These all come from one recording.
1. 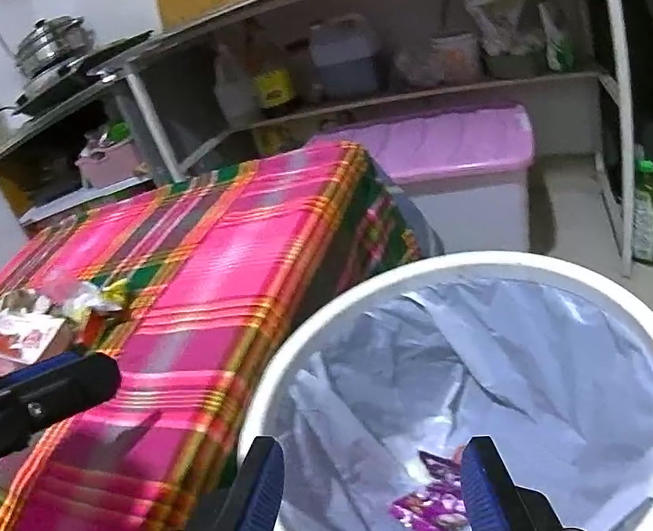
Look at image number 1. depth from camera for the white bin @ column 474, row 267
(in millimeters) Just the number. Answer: 316
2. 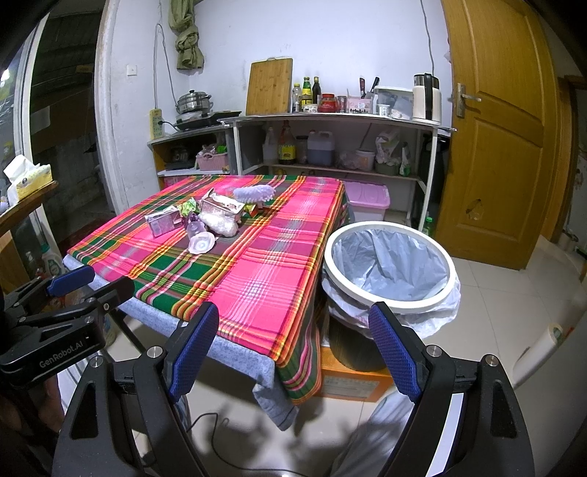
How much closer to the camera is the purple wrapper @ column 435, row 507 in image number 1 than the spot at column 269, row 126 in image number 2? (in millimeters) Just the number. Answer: 1003
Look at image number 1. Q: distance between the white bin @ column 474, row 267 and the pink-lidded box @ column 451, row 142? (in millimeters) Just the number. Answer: 689
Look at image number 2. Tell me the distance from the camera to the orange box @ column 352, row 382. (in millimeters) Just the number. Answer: 476
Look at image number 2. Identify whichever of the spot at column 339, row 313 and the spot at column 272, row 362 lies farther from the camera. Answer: spot at column 339, row 313
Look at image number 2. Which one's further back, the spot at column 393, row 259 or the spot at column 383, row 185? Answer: spot at column 383, row 185
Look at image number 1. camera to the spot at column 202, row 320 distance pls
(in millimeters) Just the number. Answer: 316
